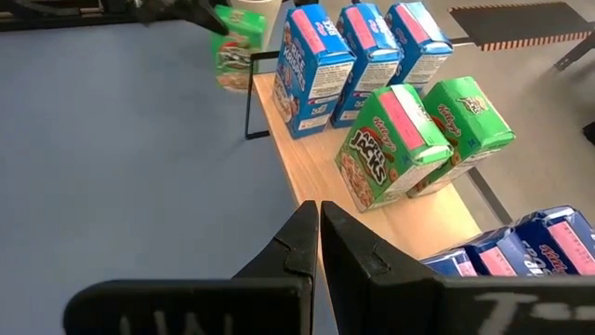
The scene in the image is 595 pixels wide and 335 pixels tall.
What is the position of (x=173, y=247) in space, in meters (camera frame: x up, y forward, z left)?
(-0.108, 0.423, 0.172)

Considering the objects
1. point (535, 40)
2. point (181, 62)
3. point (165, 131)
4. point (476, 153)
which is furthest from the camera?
point (535, 40)

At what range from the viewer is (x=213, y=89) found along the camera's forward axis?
0.569 m

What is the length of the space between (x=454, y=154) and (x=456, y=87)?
2.44 inches

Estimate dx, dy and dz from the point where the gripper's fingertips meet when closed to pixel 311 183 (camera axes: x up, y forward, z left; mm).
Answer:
(2, 232, -6)

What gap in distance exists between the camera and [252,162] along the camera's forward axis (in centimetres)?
51.0

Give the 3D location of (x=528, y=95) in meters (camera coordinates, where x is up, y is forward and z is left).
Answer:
(0.512, 2.089, -1.602)

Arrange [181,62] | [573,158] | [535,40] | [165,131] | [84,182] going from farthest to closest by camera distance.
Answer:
[535,40] > [573,158] > [181,62] > [165,131] > [84,182]

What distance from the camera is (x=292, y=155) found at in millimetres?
355

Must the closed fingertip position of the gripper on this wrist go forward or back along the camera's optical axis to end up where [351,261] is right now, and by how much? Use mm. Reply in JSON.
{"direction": "back", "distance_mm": 43}

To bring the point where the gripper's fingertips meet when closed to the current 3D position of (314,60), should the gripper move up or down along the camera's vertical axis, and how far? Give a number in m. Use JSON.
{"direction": "up", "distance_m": 0.114}

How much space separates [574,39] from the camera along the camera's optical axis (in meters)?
2.460

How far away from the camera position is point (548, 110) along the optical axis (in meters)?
2.056

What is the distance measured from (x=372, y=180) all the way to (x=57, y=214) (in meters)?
0.424

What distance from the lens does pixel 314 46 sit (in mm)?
265

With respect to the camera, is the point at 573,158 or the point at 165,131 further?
the point at 573,158

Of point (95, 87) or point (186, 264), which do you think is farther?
point (95, 87)

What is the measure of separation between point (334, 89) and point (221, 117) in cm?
29.4

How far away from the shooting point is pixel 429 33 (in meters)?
0.307

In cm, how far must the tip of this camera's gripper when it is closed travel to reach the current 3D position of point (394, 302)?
6.3

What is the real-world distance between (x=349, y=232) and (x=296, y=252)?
1.8cm

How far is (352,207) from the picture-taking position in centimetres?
33.5

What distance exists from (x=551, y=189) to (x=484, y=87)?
2.495 feet

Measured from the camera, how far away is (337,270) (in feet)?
0.264

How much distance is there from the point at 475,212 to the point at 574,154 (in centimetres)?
94.4

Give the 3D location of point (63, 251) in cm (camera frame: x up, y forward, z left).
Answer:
(-10.8, 39.5, 30.6)

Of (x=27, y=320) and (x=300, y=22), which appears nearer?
(x=300, y=22)
